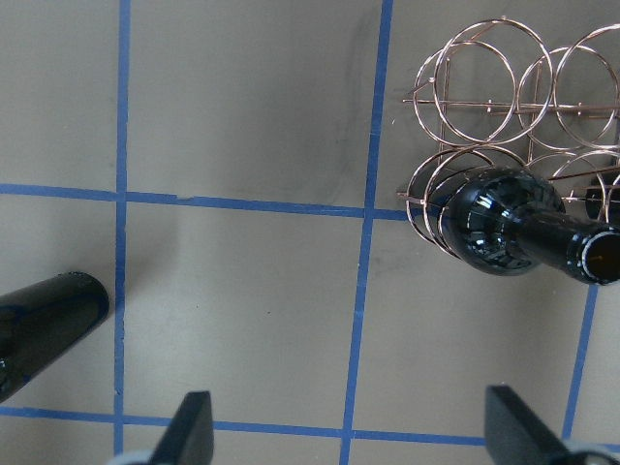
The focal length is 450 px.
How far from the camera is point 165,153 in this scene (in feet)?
1.427

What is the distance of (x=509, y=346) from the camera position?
1.535ft

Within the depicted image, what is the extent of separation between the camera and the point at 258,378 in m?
0.471

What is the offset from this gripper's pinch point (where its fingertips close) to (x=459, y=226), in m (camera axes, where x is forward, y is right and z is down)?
(0.128, 0.082, -0.062)

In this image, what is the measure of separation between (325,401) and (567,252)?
33.9cm

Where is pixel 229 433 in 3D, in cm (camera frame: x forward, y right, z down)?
(48.1, -9.3, 21.9)

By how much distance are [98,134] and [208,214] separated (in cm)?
13.0

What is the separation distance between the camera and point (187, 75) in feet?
1.390

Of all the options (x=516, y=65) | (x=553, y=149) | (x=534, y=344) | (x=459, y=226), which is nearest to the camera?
(x=459, y=226)

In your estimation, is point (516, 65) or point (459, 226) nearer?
point (459, 226)

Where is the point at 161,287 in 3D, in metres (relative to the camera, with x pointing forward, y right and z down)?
(0.456, -0.157, 0.059)

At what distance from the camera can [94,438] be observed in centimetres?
48.1

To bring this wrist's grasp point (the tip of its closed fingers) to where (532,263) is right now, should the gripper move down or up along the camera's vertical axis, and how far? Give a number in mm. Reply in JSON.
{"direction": "up", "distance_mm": 39}

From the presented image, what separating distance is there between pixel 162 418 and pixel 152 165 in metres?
0.267

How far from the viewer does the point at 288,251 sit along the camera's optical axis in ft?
1.480

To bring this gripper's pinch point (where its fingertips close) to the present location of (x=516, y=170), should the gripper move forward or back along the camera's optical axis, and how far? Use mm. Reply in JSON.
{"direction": "forward", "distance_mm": 132}

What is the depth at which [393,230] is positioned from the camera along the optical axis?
1.471 ft

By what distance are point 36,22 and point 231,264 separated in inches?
11.46

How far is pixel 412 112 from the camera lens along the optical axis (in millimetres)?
432

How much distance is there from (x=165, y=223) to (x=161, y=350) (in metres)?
0.134

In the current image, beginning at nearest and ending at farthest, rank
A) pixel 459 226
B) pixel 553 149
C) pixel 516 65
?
pixel 459 226 → pixel 553 149 → pixel 516 65

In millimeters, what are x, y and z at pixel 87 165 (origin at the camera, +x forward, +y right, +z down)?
(436, -222, -63)

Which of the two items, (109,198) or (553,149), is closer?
(553,149)

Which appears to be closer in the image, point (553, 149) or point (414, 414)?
point (553, 149)

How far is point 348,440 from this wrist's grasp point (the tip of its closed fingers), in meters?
0.365

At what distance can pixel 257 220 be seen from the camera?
1.463 feet

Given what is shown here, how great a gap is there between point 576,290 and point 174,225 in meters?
0.415
